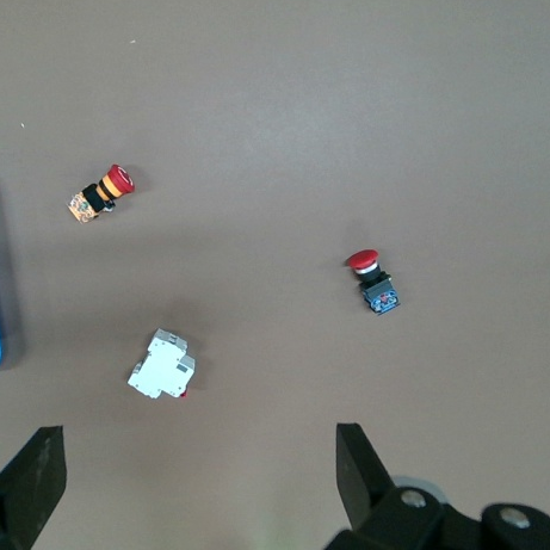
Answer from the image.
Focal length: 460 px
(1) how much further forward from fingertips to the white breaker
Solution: 41.2 cm
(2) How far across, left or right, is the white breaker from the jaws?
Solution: left: 6.8 cm
